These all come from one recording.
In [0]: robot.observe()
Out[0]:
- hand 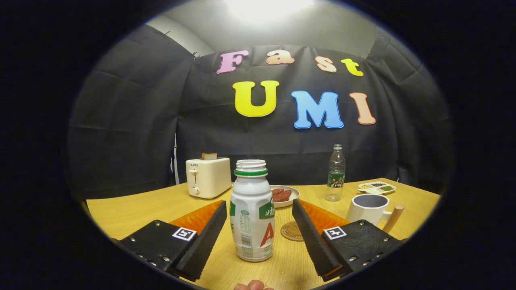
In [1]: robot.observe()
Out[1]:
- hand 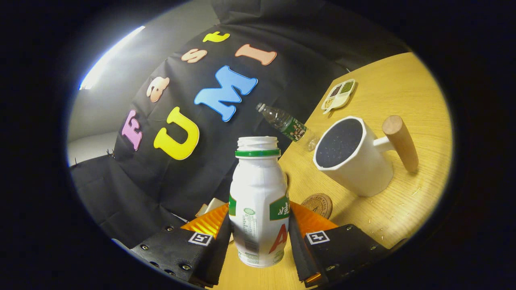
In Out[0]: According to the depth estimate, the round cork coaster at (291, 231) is nine inches from the camera.
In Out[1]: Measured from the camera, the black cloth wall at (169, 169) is twenty-eight inches away.
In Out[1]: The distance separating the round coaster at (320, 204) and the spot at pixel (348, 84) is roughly twenty inches.
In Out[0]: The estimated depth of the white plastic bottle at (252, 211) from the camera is five inches.
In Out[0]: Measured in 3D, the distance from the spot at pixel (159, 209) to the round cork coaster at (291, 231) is fourteen inches.
